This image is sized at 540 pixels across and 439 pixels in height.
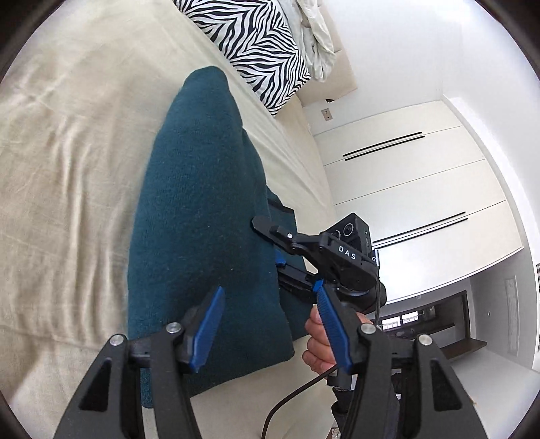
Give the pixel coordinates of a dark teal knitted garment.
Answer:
[199, 216]

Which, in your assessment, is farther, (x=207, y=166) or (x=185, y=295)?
(x=207, y=166)

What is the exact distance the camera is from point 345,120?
2.049m

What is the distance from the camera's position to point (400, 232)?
154.4cm

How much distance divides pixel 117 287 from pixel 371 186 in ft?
6.706

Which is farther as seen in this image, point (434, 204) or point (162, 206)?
point (434, 204)

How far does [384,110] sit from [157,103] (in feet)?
8.504

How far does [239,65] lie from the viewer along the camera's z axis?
0.469 metres

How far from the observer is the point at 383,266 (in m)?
1.561

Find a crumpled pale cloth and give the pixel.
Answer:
(314,37)

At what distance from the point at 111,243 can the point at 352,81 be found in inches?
85.07

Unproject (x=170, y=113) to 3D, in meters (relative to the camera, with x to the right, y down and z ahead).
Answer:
(-0.100, -0.120, 0.166)

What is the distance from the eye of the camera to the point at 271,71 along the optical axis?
20.35 inches

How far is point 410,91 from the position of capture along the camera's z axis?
5.013 feet

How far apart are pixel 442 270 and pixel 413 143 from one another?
1298 millimetres

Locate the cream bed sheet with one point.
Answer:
(68, 152)

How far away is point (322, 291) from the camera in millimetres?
112

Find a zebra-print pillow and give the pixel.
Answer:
(257, 44)

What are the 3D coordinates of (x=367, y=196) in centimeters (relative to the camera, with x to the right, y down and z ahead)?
(92.3, -34.8, 178.3)

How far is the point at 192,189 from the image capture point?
0.145 meters

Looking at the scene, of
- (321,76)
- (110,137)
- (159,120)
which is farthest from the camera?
(321,76)
